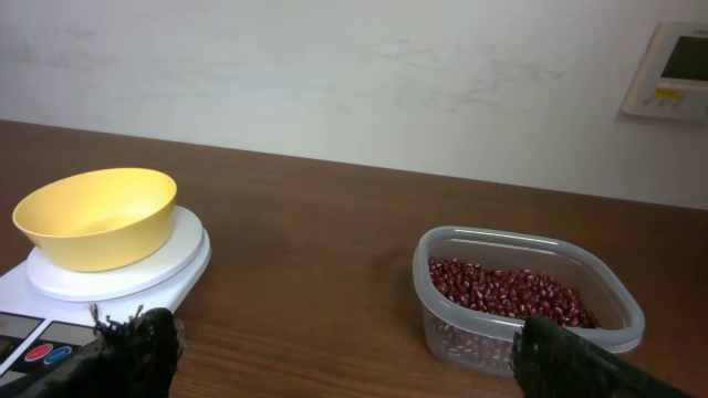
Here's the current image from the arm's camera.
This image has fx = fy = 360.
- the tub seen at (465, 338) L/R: right
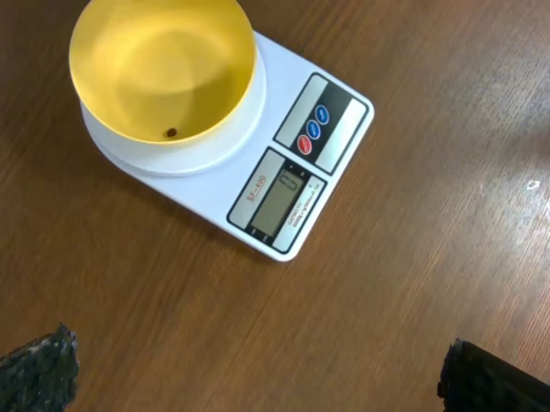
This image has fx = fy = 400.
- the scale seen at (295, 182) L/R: right
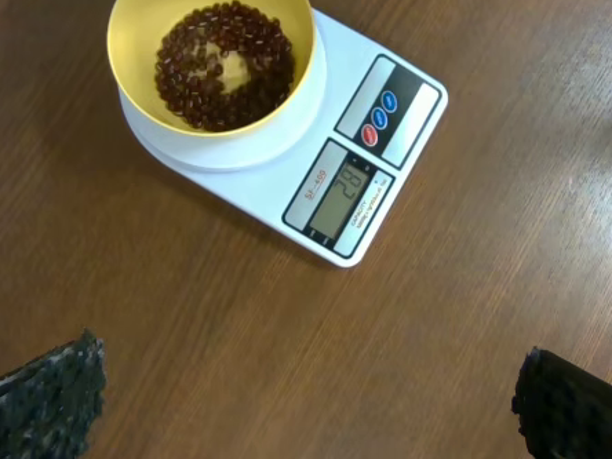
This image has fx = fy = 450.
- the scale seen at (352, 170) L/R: right
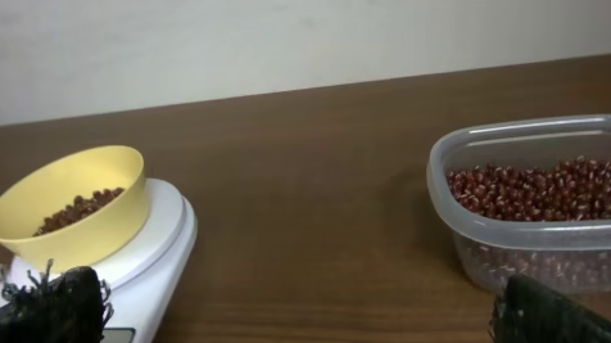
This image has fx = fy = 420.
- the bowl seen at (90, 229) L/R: left
